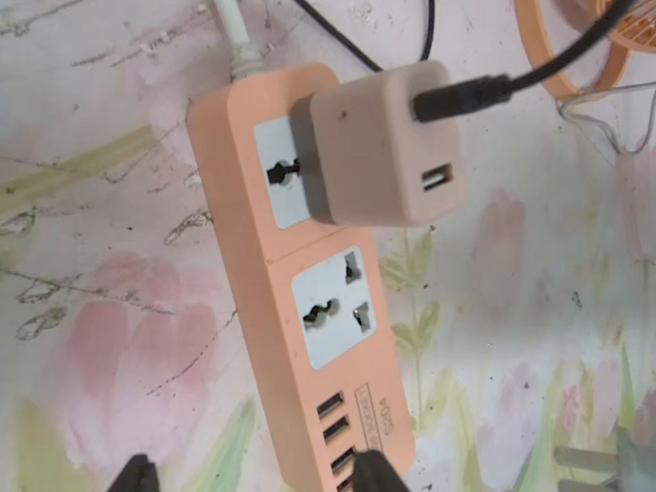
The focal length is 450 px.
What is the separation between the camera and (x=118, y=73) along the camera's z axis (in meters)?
0.139

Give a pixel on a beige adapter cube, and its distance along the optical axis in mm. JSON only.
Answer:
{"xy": [386, 147], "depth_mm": 119}

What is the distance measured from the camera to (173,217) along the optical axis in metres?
0.155

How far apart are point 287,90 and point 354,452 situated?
0.128 m

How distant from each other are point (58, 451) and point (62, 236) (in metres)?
0.065

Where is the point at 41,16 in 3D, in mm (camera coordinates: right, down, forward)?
(-88, -66, 122)

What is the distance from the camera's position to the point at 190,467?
165mm

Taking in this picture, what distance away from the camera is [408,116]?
0.387 ft

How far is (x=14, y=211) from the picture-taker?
0.398ft

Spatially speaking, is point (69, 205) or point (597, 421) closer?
point (69, 205)

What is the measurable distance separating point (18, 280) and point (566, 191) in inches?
13.22

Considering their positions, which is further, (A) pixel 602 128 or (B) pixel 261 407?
(A) pixel 602 128

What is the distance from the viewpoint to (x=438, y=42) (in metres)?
0.243

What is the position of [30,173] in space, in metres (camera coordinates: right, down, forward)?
(-0.092, -0.021, 0.124)

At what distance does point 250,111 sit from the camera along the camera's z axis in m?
0.138

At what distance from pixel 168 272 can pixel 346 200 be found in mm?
69

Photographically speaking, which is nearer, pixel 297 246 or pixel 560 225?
pixel 297 246

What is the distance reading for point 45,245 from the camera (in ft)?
0.419
